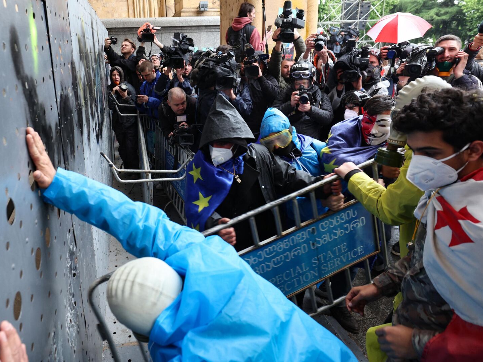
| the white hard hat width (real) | 0.23 metres. |
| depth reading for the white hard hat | 1.48 metres. |
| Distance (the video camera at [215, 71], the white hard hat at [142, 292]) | 2.68 metres. |
